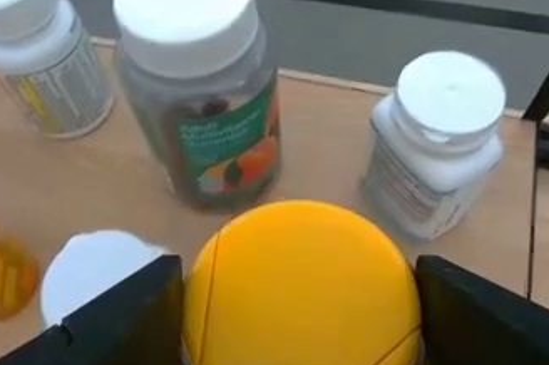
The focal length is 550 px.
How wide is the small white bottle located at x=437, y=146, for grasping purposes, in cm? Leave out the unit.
5.2
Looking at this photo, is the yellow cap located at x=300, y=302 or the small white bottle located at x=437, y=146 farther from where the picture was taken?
small white bottle
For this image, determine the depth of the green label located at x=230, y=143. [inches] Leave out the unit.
8.8
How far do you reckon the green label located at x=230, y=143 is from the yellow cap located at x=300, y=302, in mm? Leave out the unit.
135
